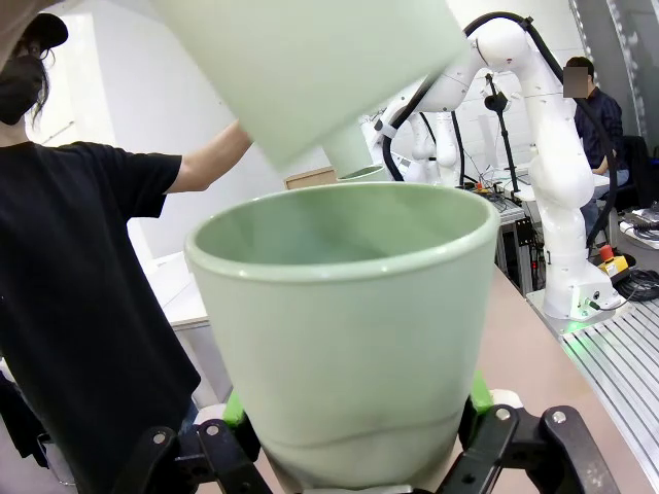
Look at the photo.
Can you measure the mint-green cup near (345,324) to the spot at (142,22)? 2.918 m
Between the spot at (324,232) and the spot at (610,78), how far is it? 4.221 m
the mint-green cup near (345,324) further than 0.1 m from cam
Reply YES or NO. NO
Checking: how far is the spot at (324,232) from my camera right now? 0.134 m
